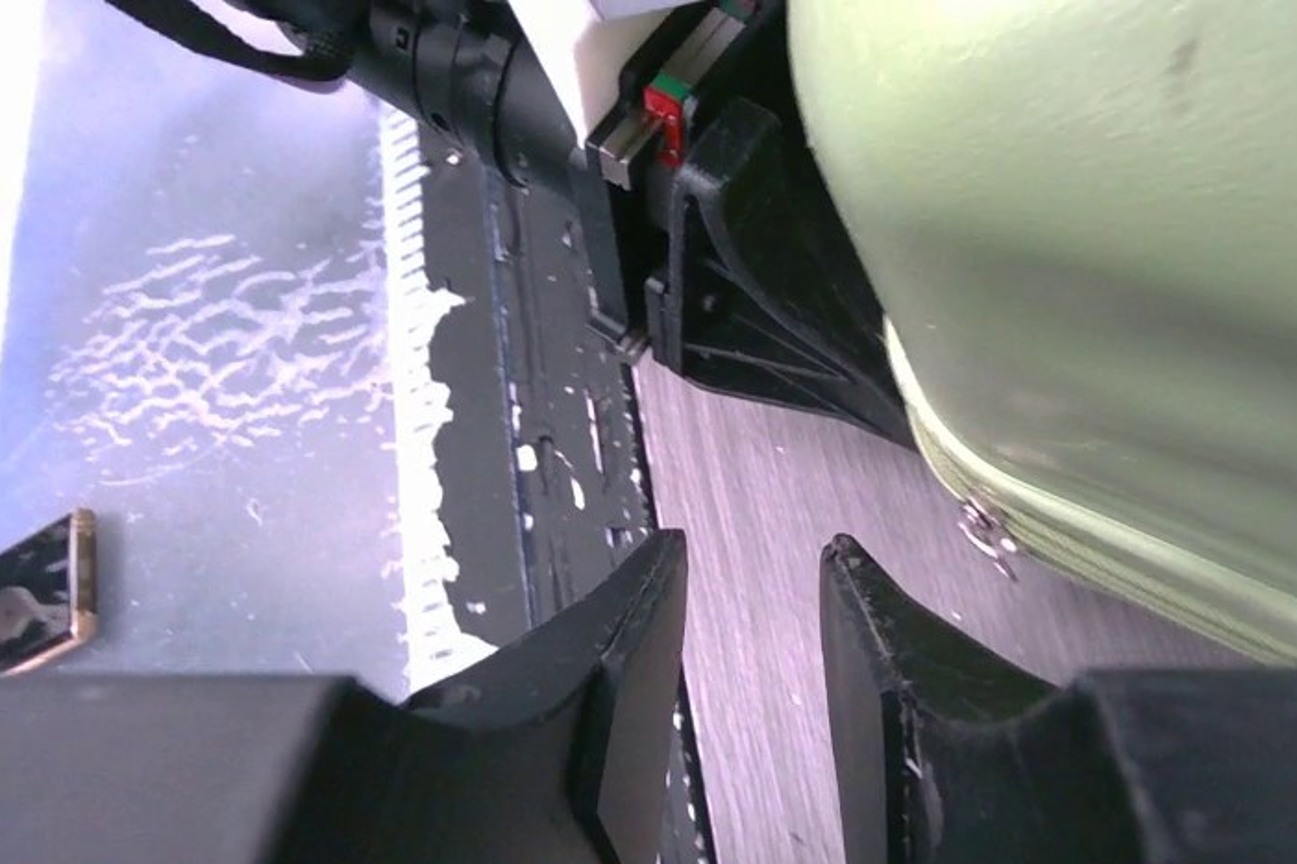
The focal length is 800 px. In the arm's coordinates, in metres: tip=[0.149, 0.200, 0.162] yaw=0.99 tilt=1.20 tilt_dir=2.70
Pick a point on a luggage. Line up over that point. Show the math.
Luggage: at (1196, 202)
Spot straight below the gripper: (891, 622)
Error right in the picture ≈ 0.064 m
Error up in the picture ≈ 0.006 m
Picture right, in the arm's axes = (cos(yaw), sin(yaw)) = (cos(0.99), sin(0.99)) = (0.549, 0.836)
Picture up, in the arm's axes = (-sin(yaw), cos(yaw)) = (-0.836, 0.549)
Move = error right * picture right + error up * picture up = 0.064 * (0.549, 0.836) + 0.006 * (-0.836, 0.549) = (0.030, 0.057) m
Goal = tip + move = (0.149, 0.200) + (0.030, 0.057) = (0.179, 0.257) m
Length of the move = sqrt(0.030^2 + 0.057^2) = 0.064 m
Lined up before the move (within 0.02 m)? 0.064 >= 0.02, so no
